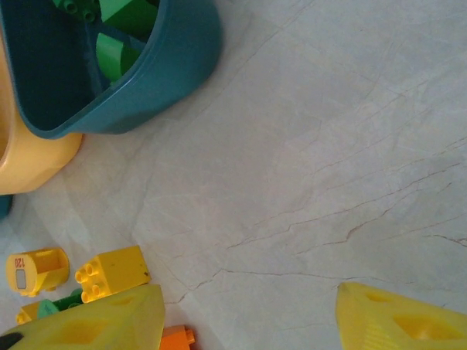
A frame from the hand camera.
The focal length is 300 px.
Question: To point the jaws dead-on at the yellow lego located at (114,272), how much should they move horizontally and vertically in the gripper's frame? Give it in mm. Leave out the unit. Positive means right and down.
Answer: -99, 86

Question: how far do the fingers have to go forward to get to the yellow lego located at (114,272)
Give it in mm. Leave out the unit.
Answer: 106

